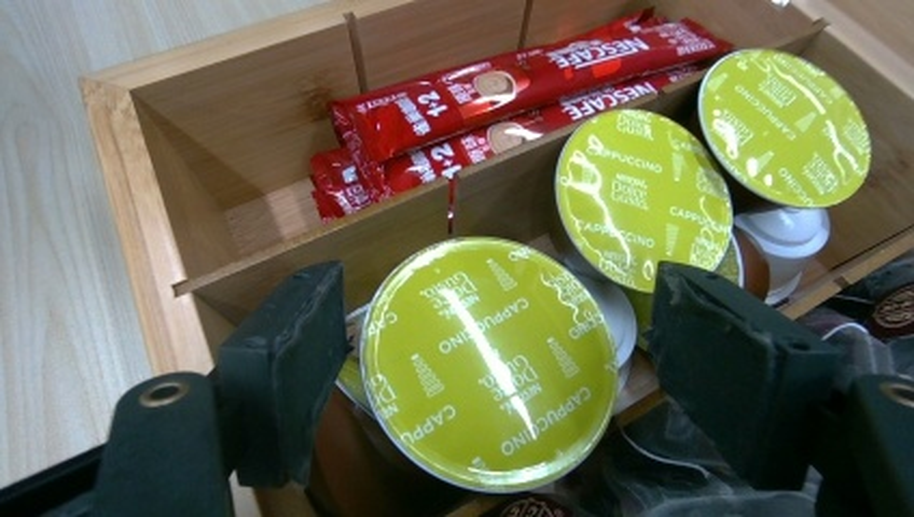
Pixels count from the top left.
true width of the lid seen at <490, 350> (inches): 2.0
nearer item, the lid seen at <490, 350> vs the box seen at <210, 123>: lid
